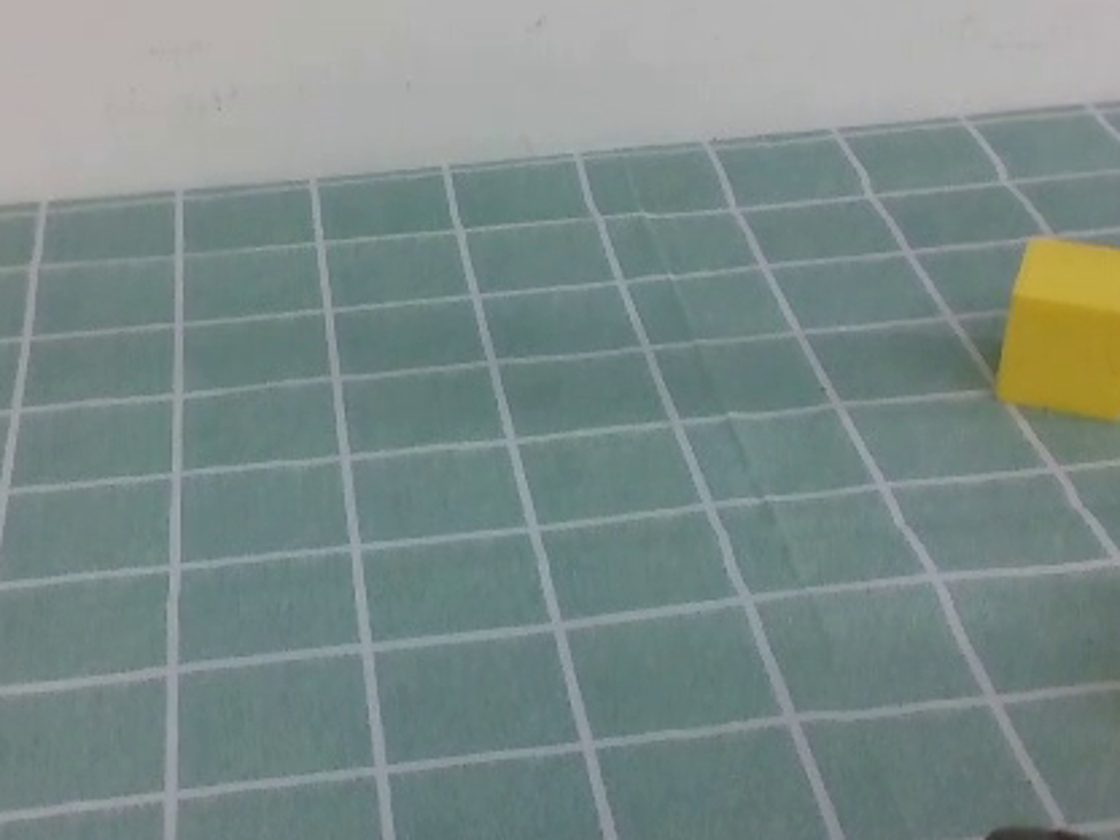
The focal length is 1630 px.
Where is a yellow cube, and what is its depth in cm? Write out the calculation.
Position in the image: (1078, 310)
Edges: (1059, 409), (1092, 246)
Span in pixels = √((1092 − 1059)² + (409 − 246)²) = 166 px
Physical span ≈ 4.9 cm
Distance from the camera = focal length × physical span ÷ span in pixels = 1630 × 4.9 ÷ 166 = 48.1 cm
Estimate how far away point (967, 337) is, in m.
0.53
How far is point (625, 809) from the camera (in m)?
0.38
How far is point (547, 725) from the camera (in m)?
0.40
